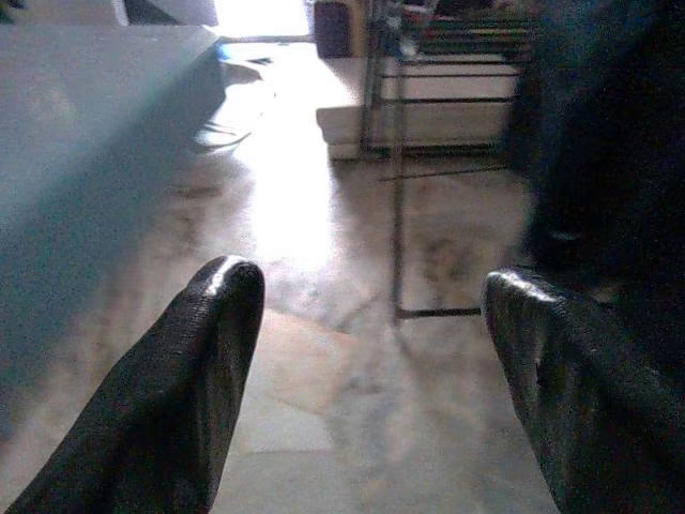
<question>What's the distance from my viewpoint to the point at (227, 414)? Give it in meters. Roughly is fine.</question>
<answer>0.08 meters.</answer>
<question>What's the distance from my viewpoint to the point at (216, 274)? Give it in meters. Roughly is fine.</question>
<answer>0.09 meters.</answer>
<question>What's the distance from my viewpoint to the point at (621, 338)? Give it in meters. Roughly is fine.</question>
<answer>0.07 meters.</answer>
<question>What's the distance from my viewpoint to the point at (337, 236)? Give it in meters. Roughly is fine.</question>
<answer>1.25 meters.</answer>
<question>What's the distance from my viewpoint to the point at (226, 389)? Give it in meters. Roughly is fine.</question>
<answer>0.07 meters.</answer>
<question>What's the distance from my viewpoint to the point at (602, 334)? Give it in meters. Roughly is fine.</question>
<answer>0.07 meters.</answer>
